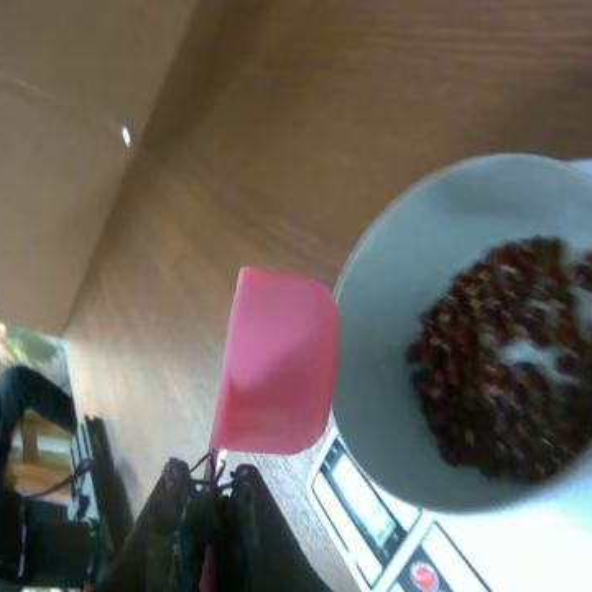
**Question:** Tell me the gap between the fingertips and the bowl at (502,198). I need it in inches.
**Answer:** 6.3 inches

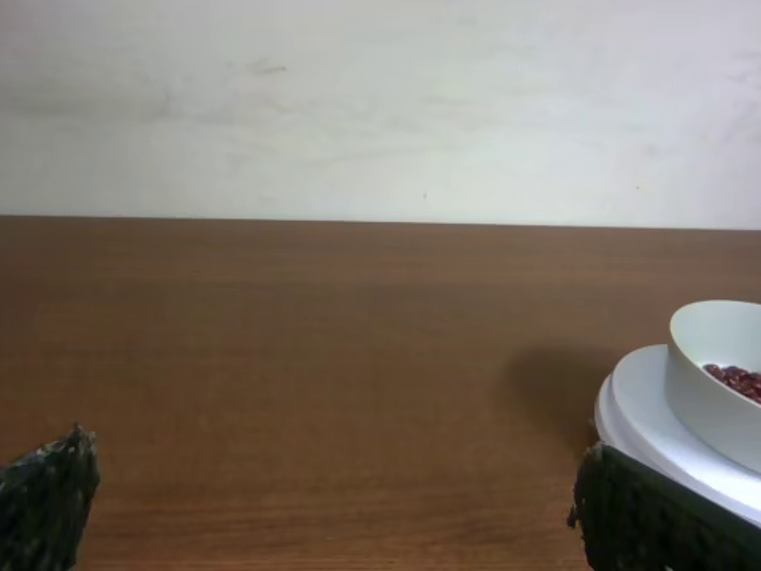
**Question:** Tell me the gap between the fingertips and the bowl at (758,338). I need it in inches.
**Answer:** 13.7 inches

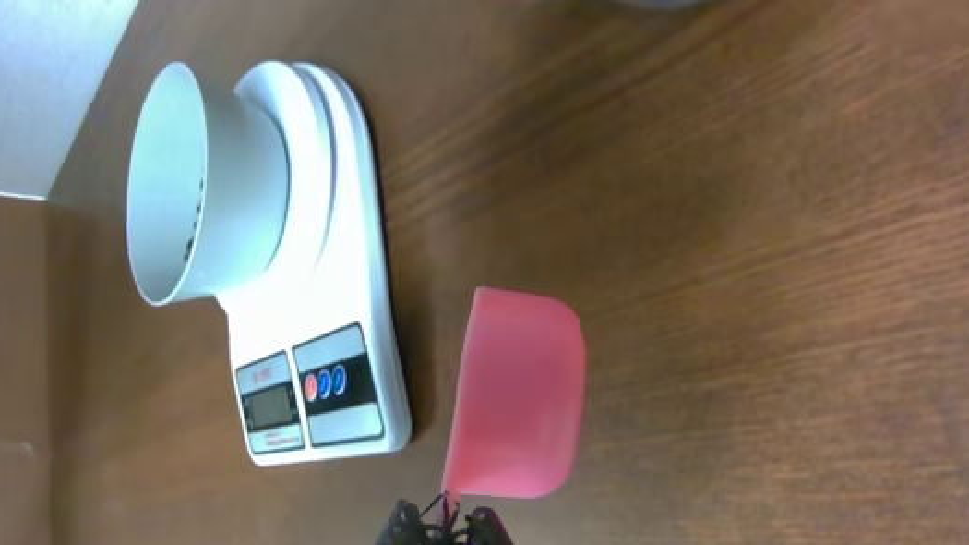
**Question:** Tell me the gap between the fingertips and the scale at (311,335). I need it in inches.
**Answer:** 9.1 inches

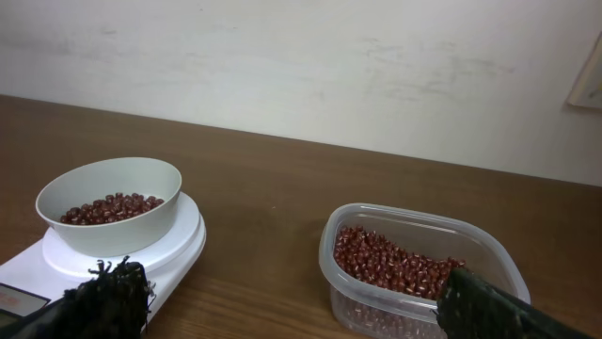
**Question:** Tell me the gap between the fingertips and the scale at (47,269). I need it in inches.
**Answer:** 11.6 inches

